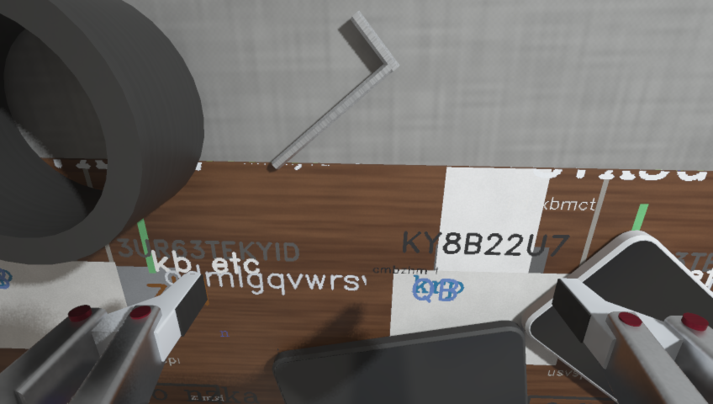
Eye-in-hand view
Check whether the distance from the camera to pixel (176, 276) exceeds 400 millimetres. (Y/N)
=> N
What's the camera's distance to pixel (282, 38)? Give it in mm.
=> 148 millimetres
Determine the additional camera distance of the phone seen at (411, 369) over pixel (60, 176). Give it in mm.
=> 31 millimetres
